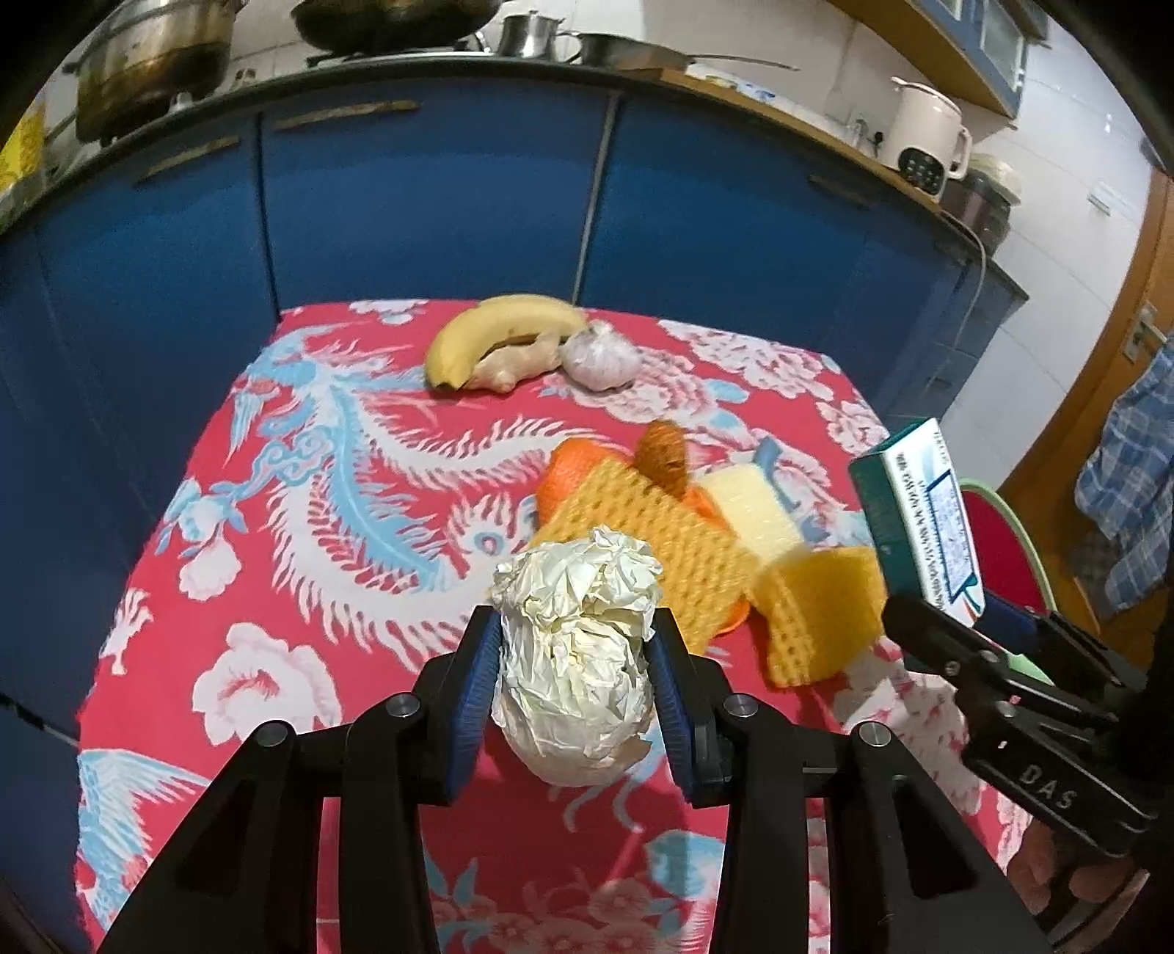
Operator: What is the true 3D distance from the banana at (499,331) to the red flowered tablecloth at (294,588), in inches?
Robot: 8.8
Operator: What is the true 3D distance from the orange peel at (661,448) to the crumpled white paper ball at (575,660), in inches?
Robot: 4.1
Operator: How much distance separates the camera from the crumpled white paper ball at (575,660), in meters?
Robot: 0.099
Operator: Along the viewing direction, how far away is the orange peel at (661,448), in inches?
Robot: 7.1
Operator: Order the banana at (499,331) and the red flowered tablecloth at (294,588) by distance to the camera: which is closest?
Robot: red flowered tablecloth
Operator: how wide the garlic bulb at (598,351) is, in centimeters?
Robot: 5.0
